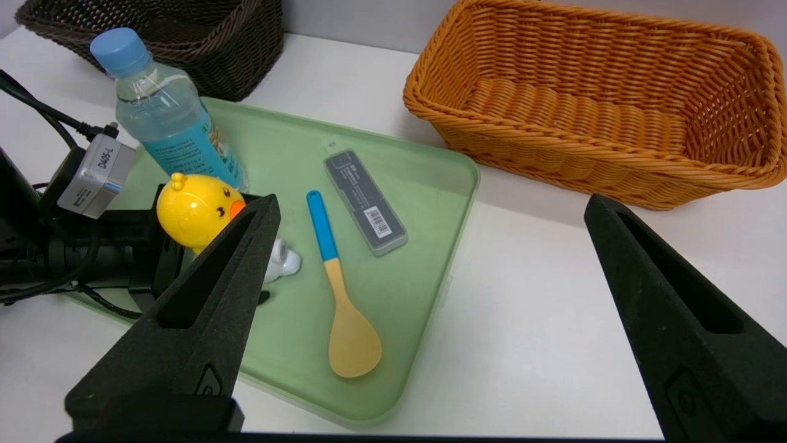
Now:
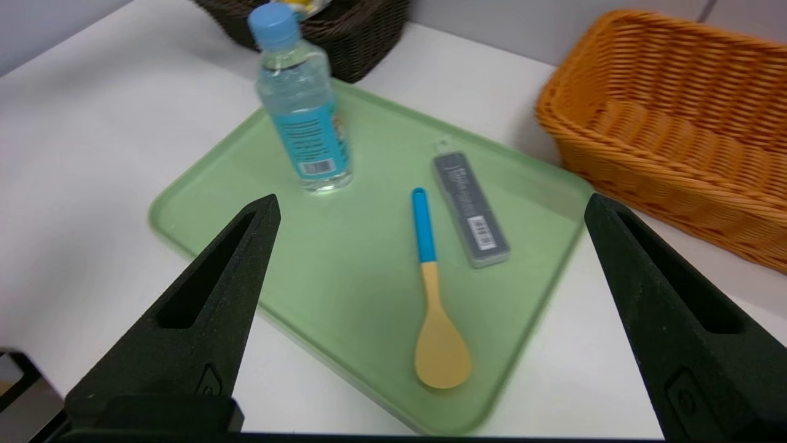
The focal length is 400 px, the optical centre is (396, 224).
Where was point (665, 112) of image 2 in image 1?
[531, 83]
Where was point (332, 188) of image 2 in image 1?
hidden
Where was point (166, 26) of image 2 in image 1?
[32, 69]
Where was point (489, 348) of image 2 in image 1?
[398, 329]
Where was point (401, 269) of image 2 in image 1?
[306, 271]
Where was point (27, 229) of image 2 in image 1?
out of view
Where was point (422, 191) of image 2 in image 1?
[316, 193]
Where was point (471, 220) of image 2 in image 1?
[366, 212]
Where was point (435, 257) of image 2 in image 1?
[337, 253]
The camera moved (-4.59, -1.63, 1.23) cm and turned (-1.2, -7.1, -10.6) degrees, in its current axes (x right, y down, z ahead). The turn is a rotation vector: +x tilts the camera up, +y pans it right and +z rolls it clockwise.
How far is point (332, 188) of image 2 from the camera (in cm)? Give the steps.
Match in image 1: hidden, so can't triangulate
Estimated depth ≈ 40.9 cm
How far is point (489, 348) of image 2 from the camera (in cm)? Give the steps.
Match in image 1: (398, 329)
Lens distortion: small
Corrected for the turn = (398, 329) rotated by (1.2, 7.1, 10.6) degrees = (429, 324)
Shift in x = 429 − 489 = -60 px
Pixels from centre = 429 − 396 = 33 px
Depth = (focal length × move right − pixels from centre × move ahead) ÷ shift = (400 × (-4.59) − 33 × 1.23) ÷ (-60) = (-1836 − 40.59) ÷ (-60) = -1876.59 ÷ (-60) = 31.3 cm
